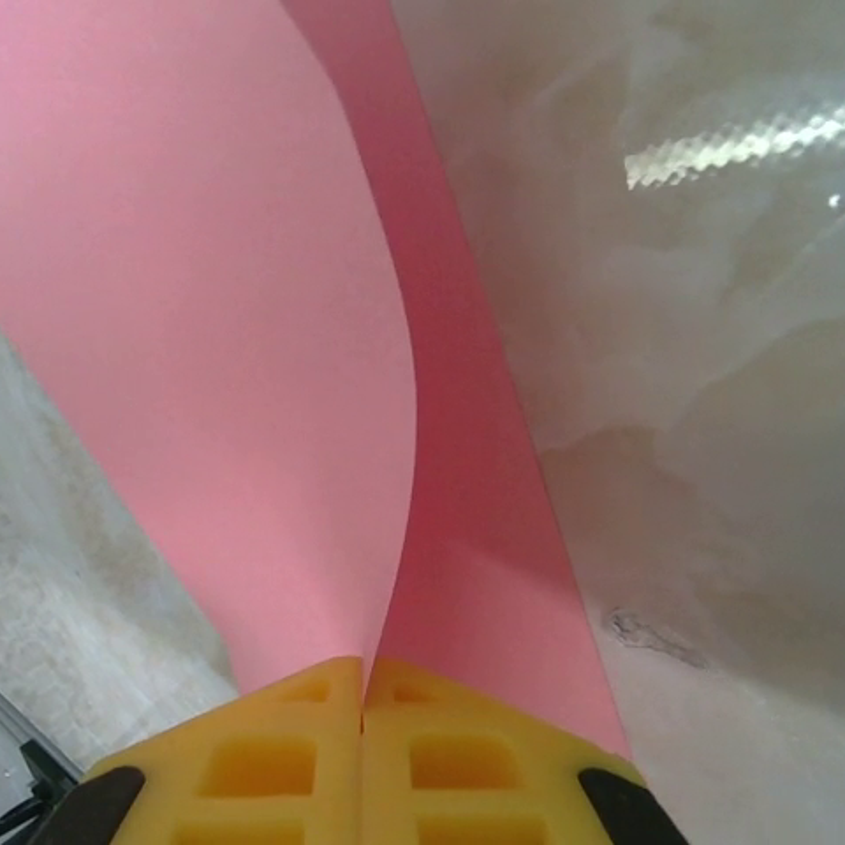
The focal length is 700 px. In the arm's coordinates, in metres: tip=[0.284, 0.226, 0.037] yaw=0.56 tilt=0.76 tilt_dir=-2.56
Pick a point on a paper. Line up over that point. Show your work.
Paper: pixel (136, 171)
Spot straight below the gripper: (478, 597)
Gap right in the image ≈ -0.082 m
Gap up in the image ≈ 0.058 m
Image right, in the arm's axes = (cos(yaw), sin(yaw)) = (cos(0.56), sin(0.56)) = (0.847, 0.531)
Image up, in the arm's axes = (-sin(yaw), cos(yaw)) = (-0.531, 0.847)
Move = gap right * image right + gap up * image up = -0.082 * (0.847, 0.531) + 0.058 * (-0.531, 0.847) = (-0.100, 0.006) m
Goal = tip + move = (0.284, 0.226) + (-0.100, 0.006) = (0.184, 0.232) m
Length of the move = sqrt((-0.100)^2 + 0.006^2) = 0.100 m
Already lined up (within 0.02 m)? 0.100 >= 0.02, so no
